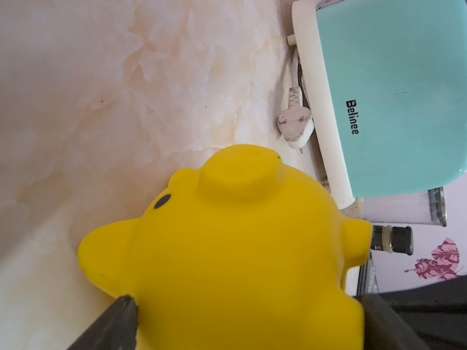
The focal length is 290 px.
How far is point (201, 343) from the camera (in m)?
0.088
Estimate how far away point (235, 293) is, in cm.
9.0
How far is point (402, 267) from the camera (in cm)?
74.0
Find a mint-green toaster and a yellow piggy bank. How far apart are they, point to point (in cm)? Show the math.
Mint-green toaster: at (387, 43), depth ≈ 33.6 cm
Yellow piggy bank: at (233, 259), depth ≈ 9.4 cm
Difference across the image ≈ 22.2 cm
Depth difference = 33.6 - 9.4 = 24.2 cm
Distance = √(difference across the image² + depth difference²) = √(22.2² + 24.2²) = 32.8 cm
